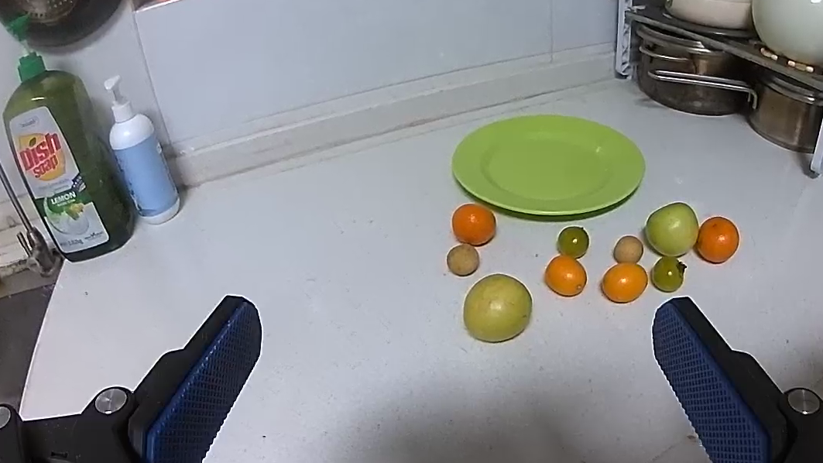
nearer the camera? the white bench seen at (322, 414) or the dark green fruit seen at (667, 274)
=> the white bench
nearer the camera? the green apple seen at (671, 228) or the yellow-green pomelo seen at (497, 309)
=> the yellow-green pomelo
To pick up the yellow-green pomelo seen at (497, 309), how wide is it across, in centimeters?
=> 5.1 centimeters
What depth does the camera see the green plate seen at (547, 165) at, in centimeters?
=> 55.5 centimeters
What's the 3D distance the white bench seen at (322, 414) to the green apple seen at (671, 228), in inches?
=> 12.6 inches
